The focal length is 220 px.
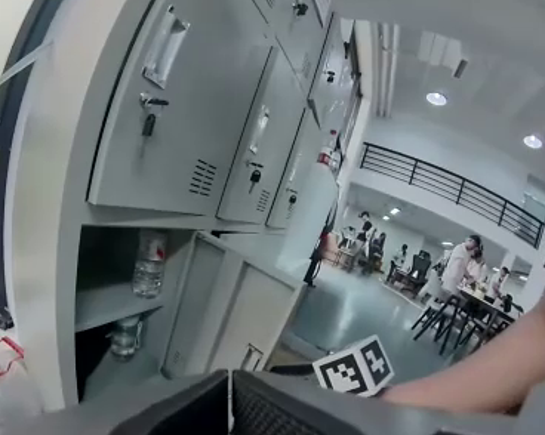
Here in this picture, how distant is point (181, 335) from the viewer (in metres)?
0.475

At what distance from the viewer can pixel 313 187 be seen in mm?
1120

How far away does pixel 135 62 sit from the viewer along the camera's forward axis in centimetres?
21.3

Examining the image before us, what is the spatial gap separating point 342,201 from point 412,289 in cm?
258.9

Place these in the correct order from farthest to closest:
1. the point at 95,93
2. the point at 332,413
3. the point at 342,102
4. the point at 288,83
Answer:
1. the point at 342,102
2. the point at 288,83
3. the point at 95,93
4. the point at 332,413

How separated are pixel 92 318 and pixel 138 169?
1.019 feet

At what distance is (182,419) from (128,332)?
567 mm

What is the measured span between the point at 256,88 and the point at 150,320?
633mm

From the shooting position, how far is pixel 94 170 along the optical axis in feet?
0.714

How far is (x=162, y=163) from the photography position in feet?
0.993

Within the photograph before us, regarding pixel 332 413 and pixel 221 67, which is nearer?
pixel 332 413

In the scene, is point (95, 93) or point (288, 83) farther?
point (288, 83)

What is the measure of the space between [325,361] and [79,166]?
1.282 feet

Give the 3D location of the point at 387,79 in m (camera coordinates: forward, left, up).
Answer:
(4.773, -2.682, 3.197)

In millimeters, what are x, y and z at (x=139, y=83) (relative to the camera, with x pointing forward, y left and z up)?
(228, 150, 170)

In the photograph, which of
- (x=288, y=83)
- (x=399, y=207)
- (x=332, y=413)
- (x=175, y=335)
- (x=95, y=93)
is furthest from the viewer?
(x=399, y=207)

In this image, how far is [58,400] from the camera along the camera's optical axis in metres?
0.204

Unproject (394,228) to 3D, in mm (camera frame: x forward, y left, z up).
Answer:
(5336, -2982, -195)

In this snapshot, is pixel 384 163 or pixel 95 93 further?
pixel 384 163

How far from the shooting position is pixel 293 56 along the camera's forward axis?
0.580m

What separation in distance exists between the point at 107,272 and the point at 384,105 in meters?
6.857

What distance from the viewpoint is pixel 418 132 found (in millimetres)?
5206

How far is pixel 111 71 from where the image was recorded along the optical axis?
0.668 feet
